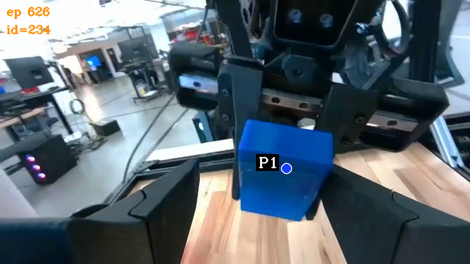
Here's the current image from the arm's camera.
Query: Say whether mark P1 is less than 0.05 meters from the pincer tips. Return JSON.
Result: {"answer": true}
